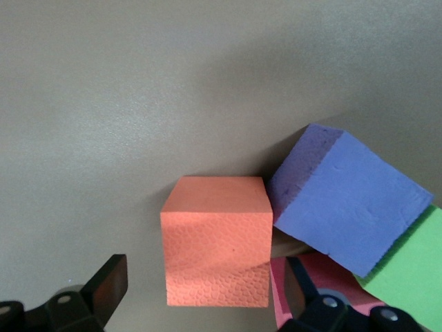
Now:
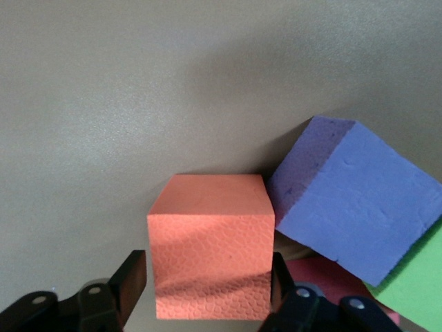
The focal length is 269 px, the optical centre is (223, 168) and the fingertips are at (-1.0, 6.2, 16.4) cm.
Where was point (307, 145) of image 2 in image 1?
[303, 151]
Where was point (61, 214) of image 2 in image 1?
[78, 212]
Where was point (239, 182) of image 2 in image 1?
[241, 184]
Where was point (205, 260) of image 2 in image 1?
[210, 253]
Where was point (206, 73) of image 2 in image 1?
[211, 85]
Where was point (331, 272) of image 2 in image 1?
[324, 266]
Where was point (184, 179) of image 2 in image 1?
[192, 180]
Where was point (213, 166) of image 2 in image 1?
[218, 169]
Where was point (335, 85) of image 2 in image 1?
[329, 95]
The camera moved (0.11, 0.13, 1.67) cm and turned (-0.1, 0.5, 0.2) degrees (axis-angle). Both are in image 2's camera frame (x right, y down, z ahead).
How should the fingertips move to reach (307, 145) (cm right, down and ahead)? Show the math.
Same point in image 1: (303, 151)
Lens distortion: small
Without the rotation = (303, 151) rotated by (0.1, -0.5, -0.2) degrees = (300, 150)
Disparity in x = 300 - 307 = -7 px, too small to triangulate
Estimated depth ~ 15.2 cm
Right of the camera = (x - centre x) * depth / focal length = (307 - 223) * 15.2 / 269 = 4.7 cm
Down from the camera = (y - centre y) * depth / focal length = (145 - 168) * 15.2 / 269 = -1.3 cm
Offset = (right, down, depth) - fingertips = (4.7, -1.3, 15.2) - (-1.0, 6.2, 16.4) = (5.7, -7.5, -1.2) cm
Between the fingers? no
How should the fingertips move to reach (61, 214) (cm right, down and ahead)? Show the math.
Same point in image 1: (78, 212)
Lens distortion: small
Without the rotation = (78, 212) rotated by (0.1, -0.5, -0.2) degrees = (75, 212)
Disparity in x = 75 - 61 = 14 px
Pixels from centre = 75 - 223 = -148 px
Depth = (focal length * move right - pixels from centre * move ahead) / disparity = (269 * 0.11 - (-148) * 1.67) / 14 = (29.59 - (-247.16)) / 14 = 276.75 / 14 = 19.8 cm
Right of the camera = (x - centre x) * depth / focal length = (61 - 223) * 19.8 / 269 = -11.9 cm
Down from the camera = (y - centre y) * depth / focal length = (214 - 168) * 19.8 / 269 = 3.4 cm
Offset = (right, down, depth) - fingertips = (-11.9, 3.4, 19.8) - (-1.0, 6.2, 16.4) = (-10.9, -2.8, 3.4) cm
Between the fingers? no
